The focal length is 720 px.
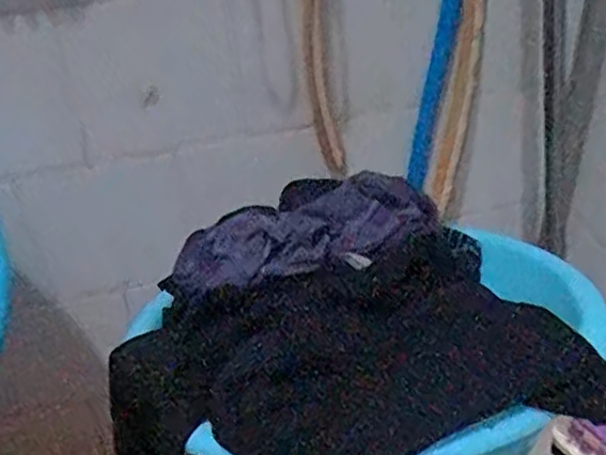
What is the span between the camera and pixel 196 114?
0.676 meters

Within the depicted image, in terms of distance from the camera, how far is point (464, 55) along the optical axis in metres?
0.691

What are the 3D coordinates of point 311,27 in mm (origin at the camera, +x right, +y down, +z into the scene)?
(8, -184, 661)

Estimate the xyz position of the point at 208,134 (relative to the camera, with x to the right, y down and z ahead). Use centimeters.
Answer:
(-9.2, -9.1, 70.0)

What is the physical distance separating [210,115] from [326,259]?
0.219 meters

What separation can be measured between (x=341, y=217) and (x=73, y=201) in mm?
266

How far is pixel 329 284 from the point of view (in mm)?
545

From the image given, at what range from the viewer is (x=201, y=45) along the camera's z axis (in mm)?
624

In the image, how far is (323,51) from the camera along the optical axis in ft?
2.229

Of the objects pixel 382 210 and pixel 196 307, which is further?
pixel 382 210

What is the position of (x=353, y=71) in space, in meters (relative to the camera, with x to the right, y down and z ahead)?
(0.049, -0.152, 0.700)

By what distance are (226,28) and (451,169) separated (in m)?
0.265

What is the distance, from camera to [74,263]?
72.8 centimetres

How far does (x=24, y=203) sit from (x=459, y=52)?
0.432 m

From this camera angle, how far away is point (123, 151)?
0.659 meters

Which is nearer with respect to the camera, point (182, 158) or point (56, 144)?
point (56, 144)

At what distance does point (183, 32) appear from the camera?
602 mm

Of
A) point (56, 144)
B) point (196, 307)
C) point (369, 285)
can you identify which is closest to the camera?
point (196, 307)

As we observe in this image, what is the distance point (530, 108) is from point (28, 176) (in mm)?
516

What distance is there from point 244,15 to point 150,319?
10.83 inches

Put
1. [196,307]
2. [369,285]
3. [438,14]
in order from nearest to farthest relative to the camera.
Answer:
[196,307], [369,285], [438,14]

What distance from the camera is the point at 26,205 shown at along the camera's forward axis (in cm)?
65.4

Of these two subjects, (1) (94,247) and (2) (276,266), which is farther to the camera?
(1) (94,247)
